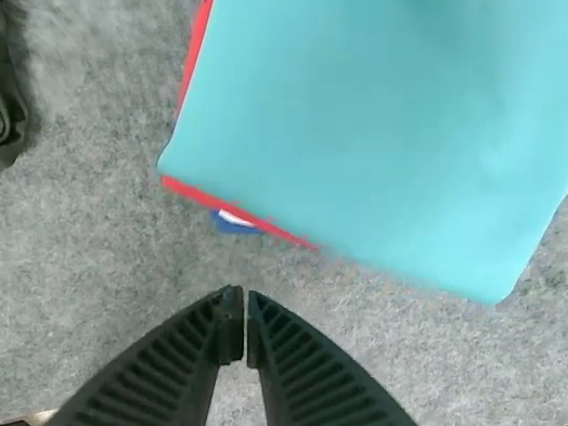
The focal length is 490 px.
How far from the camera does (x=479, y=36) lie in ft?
0.554

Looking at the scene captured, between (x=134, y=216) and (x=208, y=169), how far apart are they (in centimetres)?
8.0

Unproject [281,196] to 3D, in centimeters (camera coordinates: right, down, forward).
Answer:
(-0.1, -0.6, 18.5)

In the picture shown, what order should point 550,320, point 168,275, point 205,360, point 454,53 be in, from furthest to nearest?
point 550,320 > point 168,275 > point 454,53 > point 205,360

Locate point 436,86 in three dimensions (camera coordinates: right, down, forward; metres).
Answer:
(0.053, -0.045, 0.174)

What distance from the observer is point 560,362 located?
0.301 metres

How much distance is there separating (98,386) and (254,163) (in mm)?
109

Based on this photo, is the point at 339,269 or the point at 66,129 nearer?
the point at 66,129

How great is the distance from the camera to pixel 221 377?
0.271 meters

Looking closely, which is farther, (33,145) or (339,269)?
(339,269)

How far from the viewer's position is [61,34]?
228 mm

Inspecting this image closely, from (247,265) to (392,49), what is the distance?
0.443 feet

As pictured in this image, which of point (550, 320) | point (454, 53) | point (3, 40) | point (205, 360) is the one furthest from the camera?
point (550, 320)

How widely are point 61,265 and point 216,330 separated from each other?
0.528ft

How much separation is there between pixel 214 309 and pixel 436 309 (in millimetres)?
194

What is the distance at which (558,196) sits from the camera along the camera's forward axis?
172 millimetres

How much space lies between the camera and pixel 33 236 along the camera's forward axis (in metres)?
0.243

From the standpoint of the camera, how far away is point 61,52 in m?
0.229

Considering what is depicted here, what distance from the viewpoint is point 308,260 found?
0.266 metres

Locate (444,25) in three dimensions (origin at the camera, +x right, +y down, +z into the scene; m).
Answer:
(0.055, -0.064, 0.170)

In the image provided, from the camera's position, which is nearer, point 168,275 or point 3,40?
point 3,40

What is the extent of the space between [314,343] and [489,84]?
0.115 metres

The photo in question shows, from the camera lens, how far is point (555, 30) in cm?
16.4
